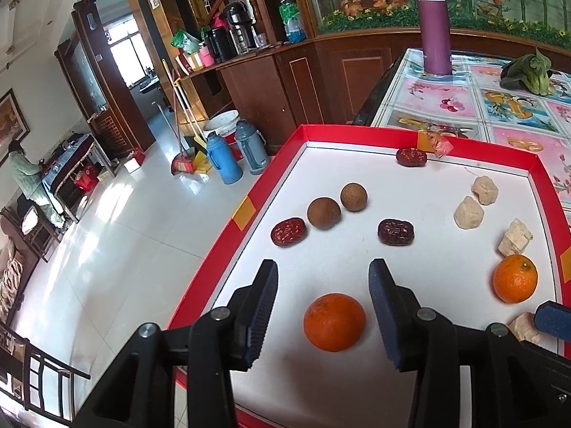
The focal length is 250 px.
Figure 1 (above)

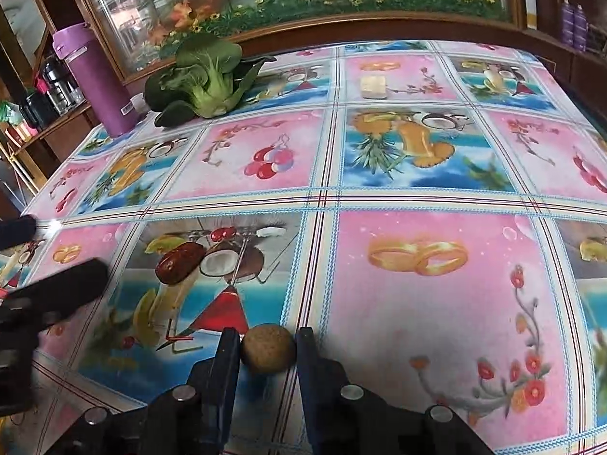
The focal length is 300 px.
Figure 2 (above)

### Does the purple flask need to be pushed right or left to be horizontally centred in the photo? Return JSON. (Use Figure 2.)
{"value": "right"}

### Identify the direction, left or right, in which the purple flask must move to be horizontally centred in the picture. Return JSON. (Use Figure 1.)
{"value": "left"}

